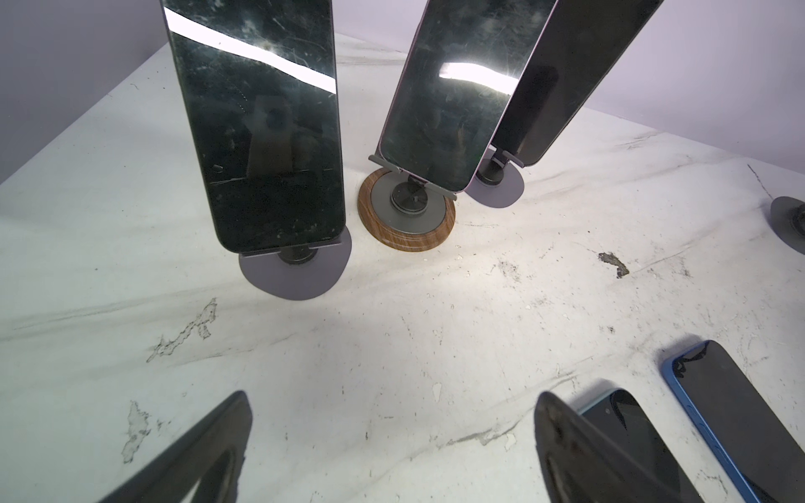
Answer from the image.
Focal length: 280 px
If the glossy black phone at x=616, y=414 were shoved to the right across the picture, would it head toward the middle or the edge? the edge
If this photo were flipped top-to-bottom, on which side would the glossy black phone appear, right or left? right
